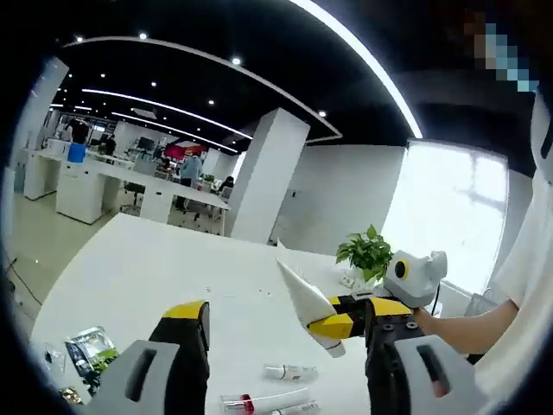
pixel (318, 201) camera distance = 3.337 m
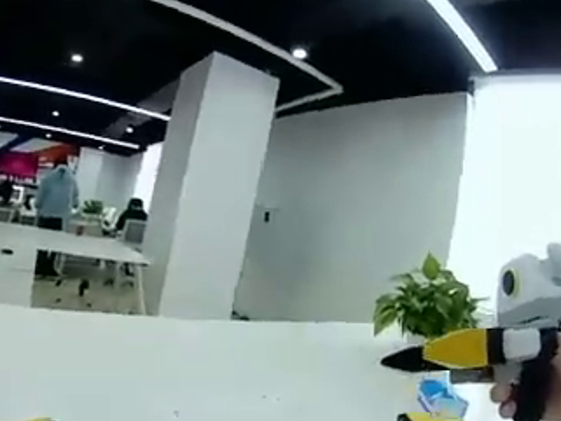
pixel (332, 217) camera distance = 3.384 m
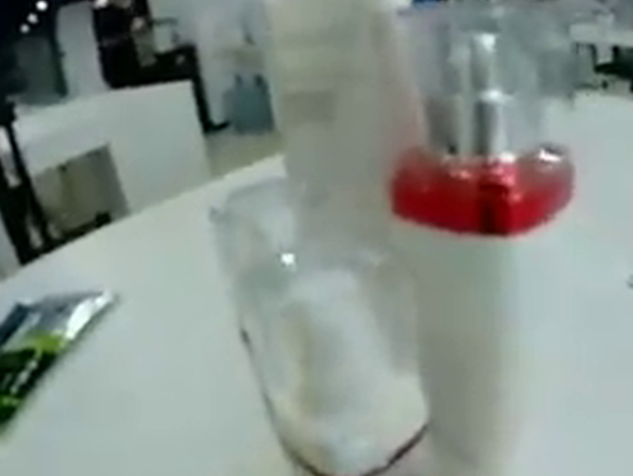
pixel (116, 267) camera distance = 0.437 m
